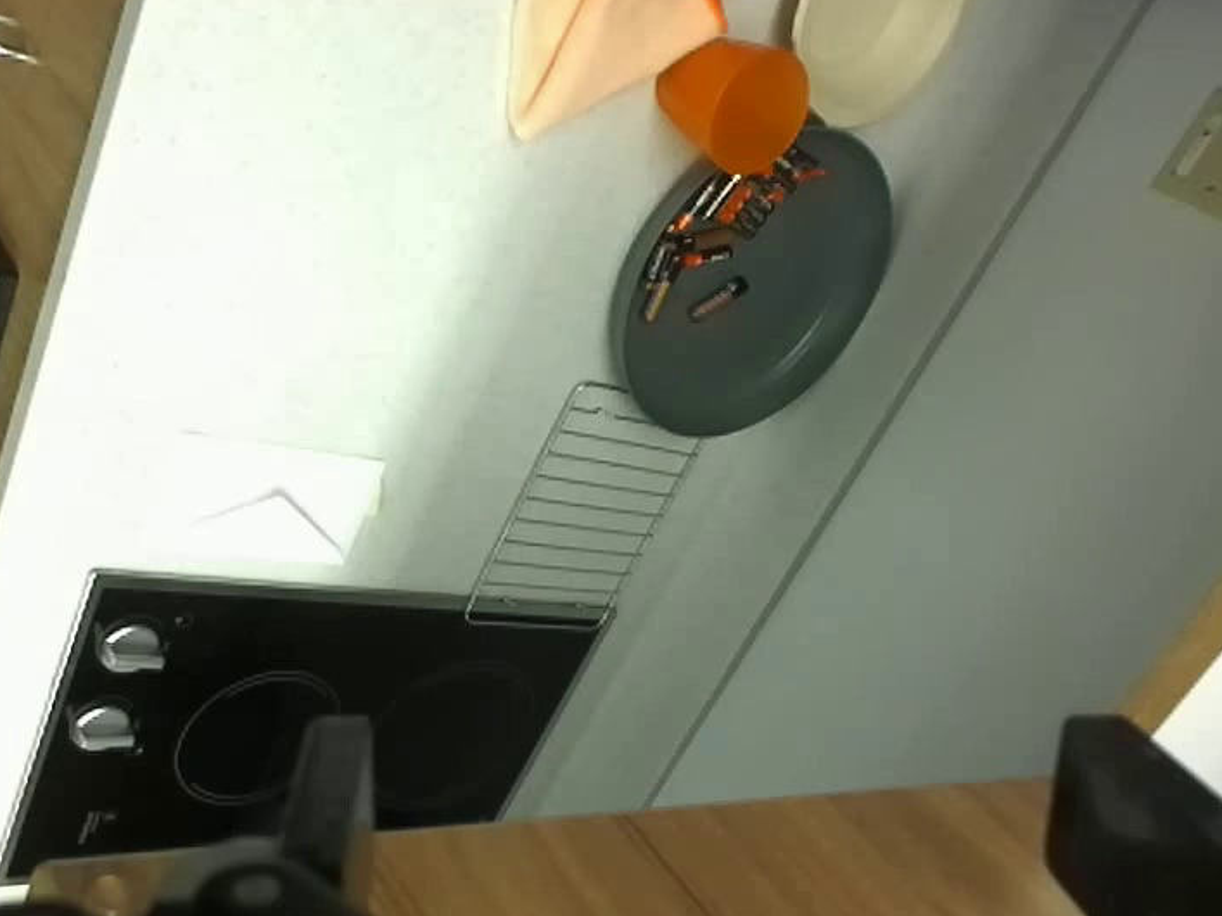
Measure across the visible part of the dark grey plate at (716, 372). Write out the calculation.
Real size ≈ 23.3 cm
Opposite edges: (643, 409), (860, 143)
Size in the image = √((860 - 643)² + (409 - 143)²) = 343 px
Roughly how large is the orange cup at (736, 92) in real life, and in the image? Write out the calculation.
Real size ≈ 8.1 cm
Opposite edges: (695, 51), (789, 145)
Size in the image = √((789 - 695)² + (145 - 51)²) = 133 px
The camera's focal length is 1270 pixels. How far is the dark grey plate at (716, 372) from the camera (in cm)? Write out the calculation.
Depth = focal length × real size / size in the image = 1270 × 23.3 / 343 = 86.3 cm
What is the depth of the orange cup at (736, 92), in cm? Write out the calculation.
Depth = focal length × real size / size in the image = 1270 × 8.1 / 133 = 77.3 cm
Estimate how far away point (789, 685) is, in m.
1.055
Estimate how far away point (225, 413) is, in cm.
77.1
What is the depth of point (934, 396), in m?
0.958
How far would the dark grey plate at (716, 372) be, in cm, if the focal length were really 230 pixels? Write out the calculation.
Depth = focal length × real size / size in the image = 230 × 23.3 / 343 = 15.6 cm
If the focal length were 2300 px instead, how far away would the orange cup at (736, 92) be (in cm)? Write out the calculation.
Depth = focal length × real size / size in the image = 2300 × 8.1 / 133 = 140.1 cm
